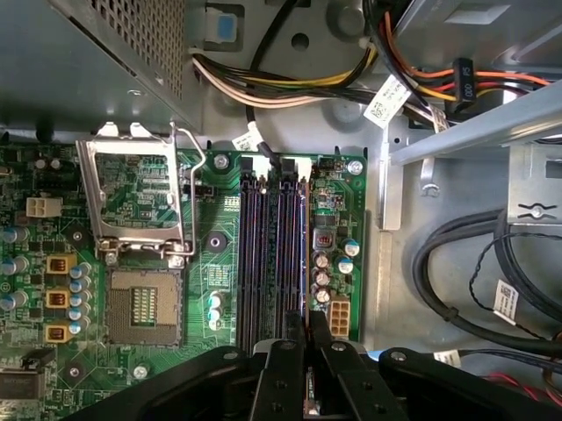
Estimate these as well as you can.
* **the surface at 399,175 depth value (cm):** 19.4
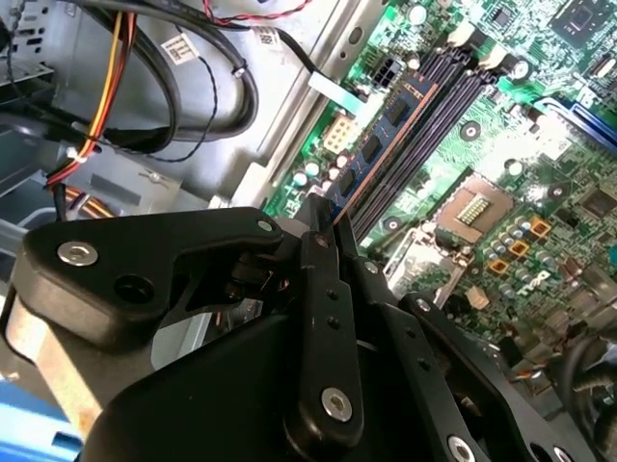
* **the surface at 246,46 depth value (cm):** 21.4
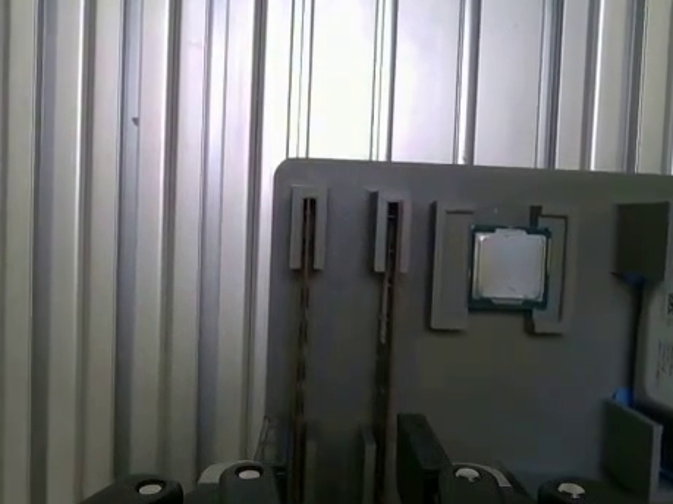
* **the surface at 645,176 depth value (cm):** 27.6
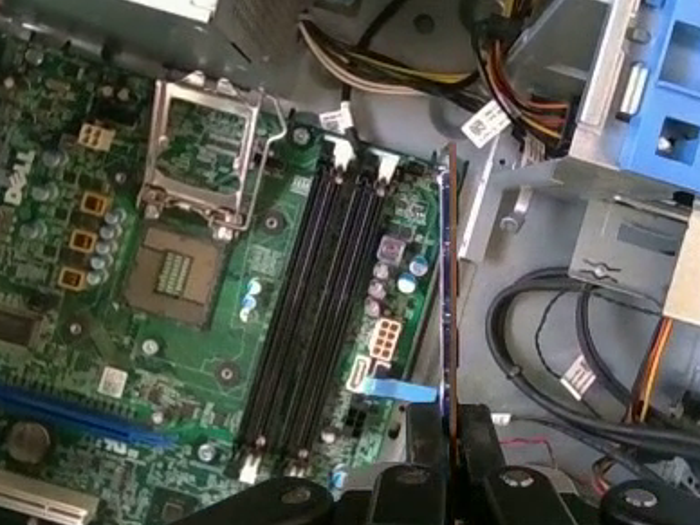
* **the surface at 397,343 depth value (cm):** 34.3
